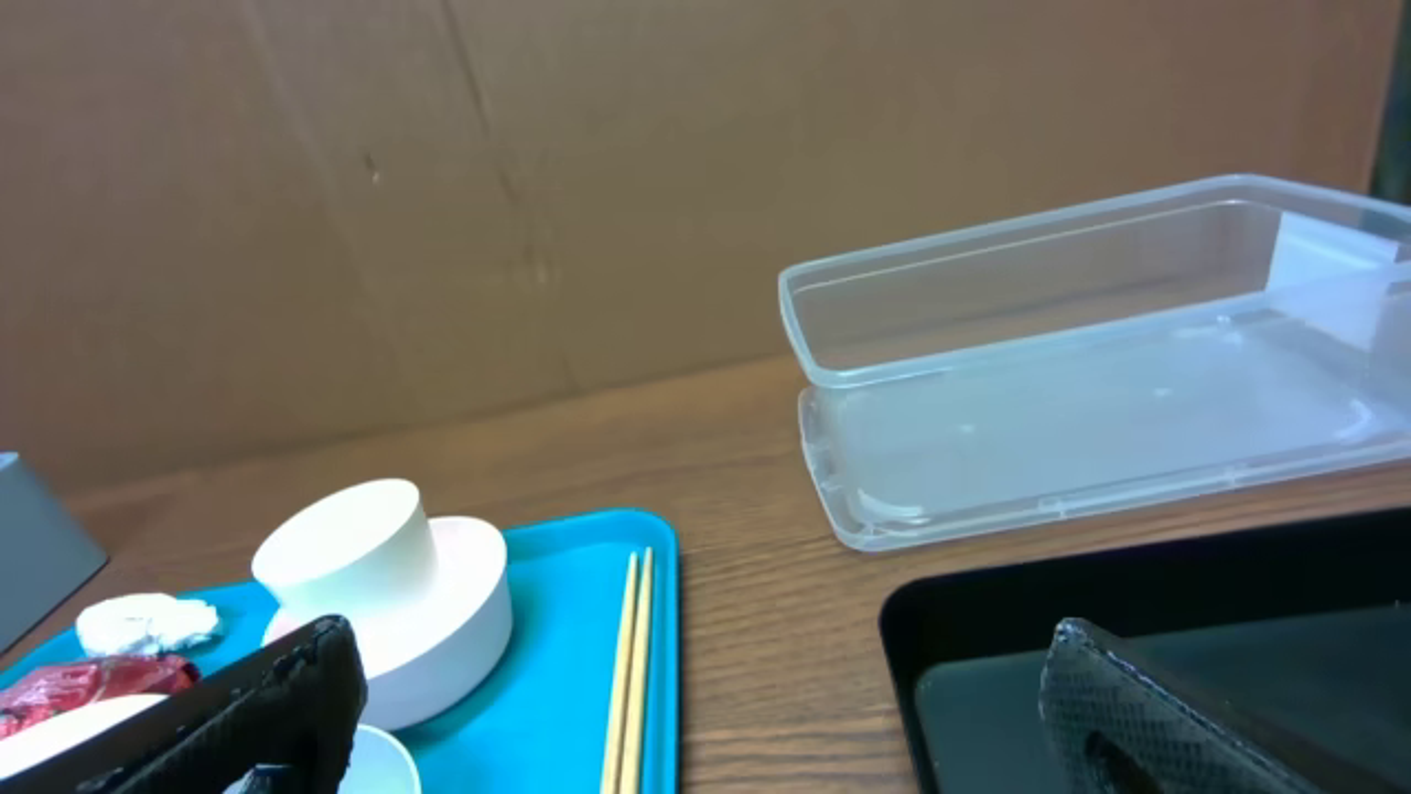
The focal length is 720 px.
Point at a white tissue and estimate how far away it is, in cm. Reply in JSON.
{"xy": [144, 625], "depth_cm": 41.8}
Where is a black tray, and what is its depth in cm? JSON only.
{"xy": [1266, 576], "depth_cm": 28.2}
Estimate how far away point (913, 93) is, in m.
0.543
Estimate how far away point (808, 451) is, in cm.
47.6
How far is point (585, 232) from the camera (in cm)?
59.0
